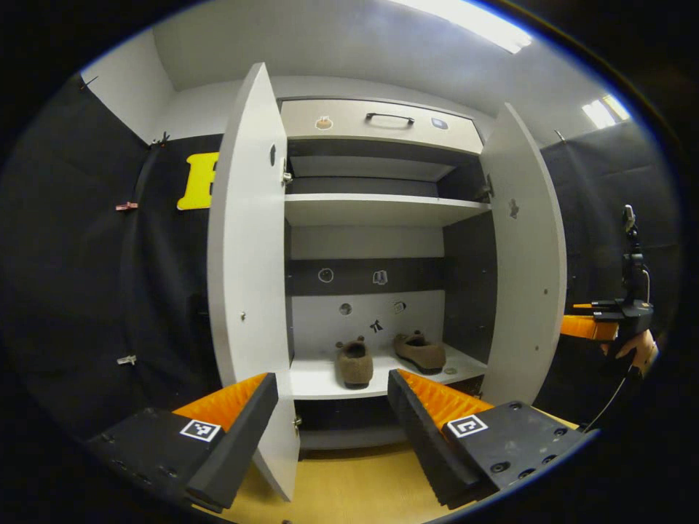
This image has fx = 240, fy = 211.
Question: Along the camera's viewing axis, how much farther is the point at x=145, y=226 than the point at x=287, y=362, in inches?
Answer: 10.7

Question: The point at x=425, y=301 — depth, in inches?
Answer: 28.2

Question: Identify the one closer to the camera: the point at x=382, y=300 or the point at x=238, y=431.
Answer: point at x=238, y=431

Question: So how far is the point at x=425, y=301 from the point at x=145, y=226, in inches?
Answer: 44.0

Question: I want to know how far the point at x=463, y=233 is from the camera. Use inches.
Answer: 24.4

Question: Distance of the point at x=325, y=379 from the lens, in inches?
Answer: 18.7

